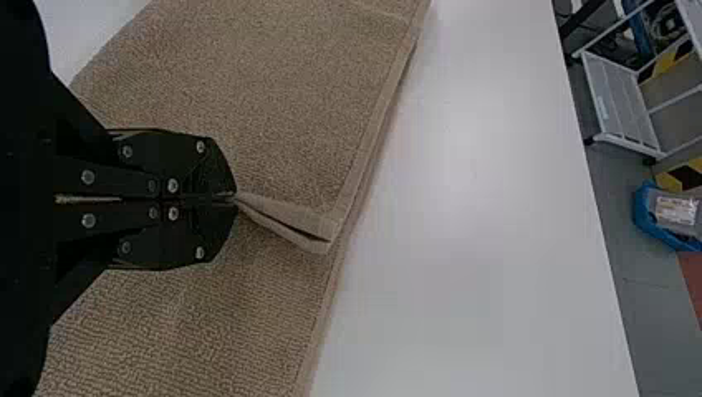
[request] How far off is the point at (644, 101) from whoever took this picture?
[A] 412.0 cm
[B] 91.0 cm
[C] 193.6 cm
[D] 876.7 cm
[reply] [C] 193.6 cm
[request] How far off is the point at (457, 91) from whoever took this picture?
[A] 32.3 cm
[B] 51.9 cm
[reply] [A] 32.3 cm
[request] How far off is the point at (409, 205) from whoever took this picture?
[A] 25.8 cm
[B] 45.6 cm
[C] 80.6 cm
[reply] [A] 25.8 cm
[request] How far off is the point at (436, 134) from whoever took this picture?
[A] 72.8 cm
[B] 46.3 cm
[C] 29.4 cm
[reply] [C] 29.4 cm
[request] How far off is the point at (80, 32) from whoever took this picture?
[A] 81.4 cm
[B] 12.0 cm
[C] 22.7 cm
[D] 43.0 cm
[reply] [C] 22.7 cm
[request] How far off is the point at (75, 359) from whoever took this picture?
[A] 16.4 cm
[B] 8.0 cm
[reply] [A] 16.4 cm
